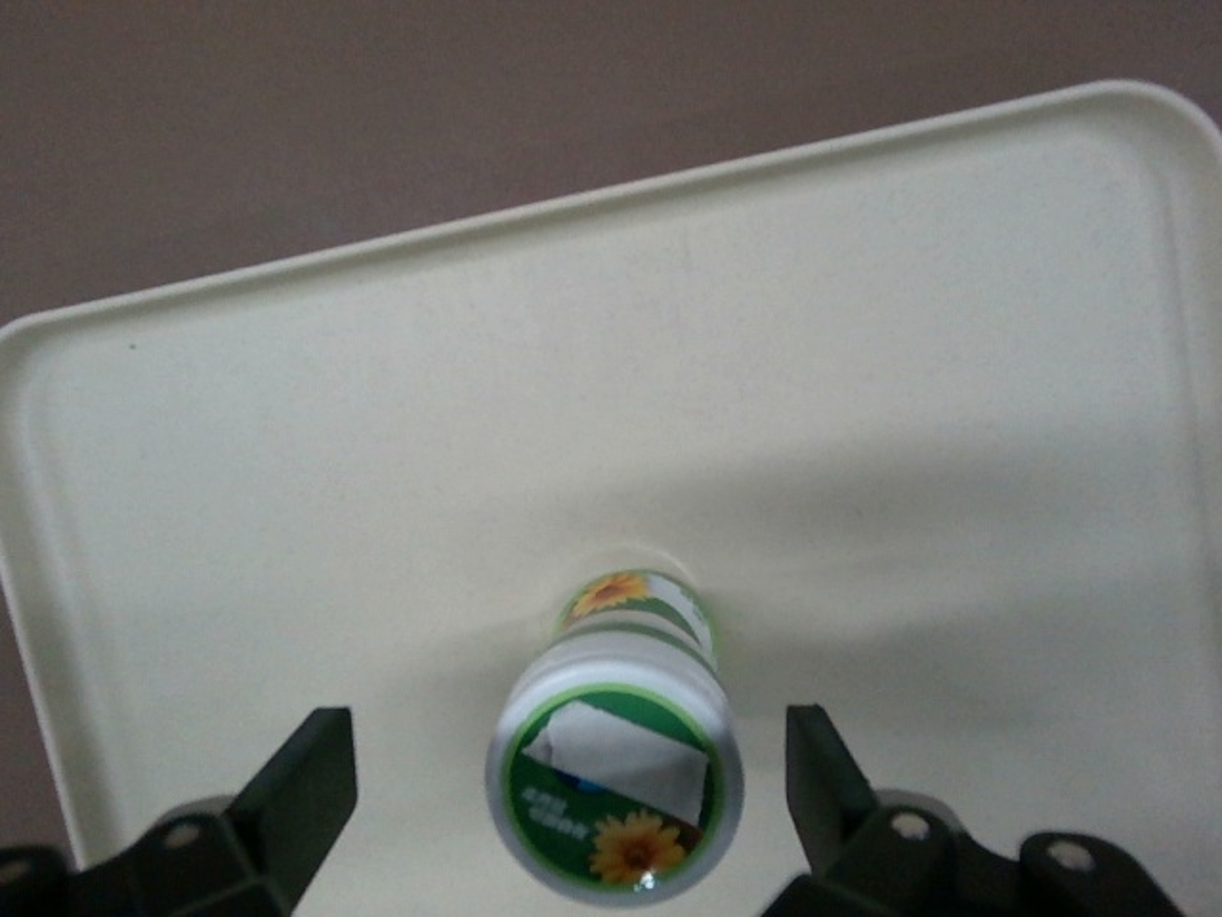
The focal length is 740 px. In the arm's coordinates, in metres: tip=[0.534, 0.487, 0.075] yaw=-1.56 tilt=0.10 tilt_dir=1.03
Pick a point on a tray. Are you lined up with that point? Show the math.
Tray: at (884, 381)
Spot straight below the gripper: (573, 712)
Gap right in the picture ≈ 0.085 m
Gap up in the picture ≈ 0.069 m
Picture right, in the arm's axes = (cos(yaw), sin(yaw)) = (cos(-1.56), sin(-1.56)) = (0.011, -1.000)
Picture up, in the arm's axes = (-sin(yaw), cos(yaw)) = (1.000, 0.011)
Move = gap right * picture right + gap up * picture up = 0.085 * (0.011, -1.000) + 0.069 * (1.000, 0.011) = (0.070, -0.084) m
Goal = tip + move = (0.534, 0.487) + (0.070, -0.084) = (0.604, 0.403) m
Length of the move = sqrt(0.070^2 + (-0.084)^2) = 0.109 m
Lined up (within 0.02 m)? 0.109 >= 0.02, so no
